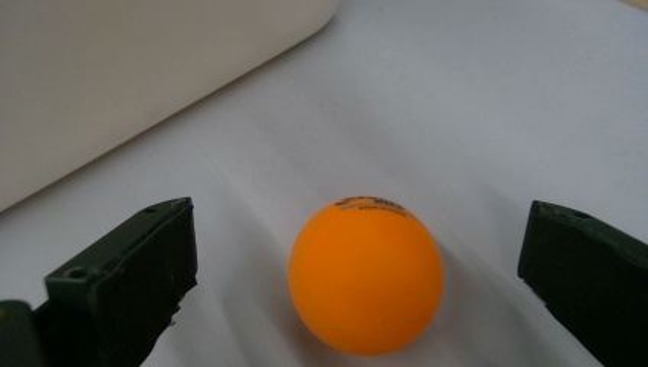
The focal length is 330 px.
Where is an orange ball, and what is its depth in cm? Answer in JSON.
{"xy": [366, 277], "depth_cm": 7.5}
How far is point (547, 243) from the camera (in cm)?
7.7
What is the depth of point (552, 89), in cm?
14.7
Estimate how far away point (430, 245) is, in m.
0.08
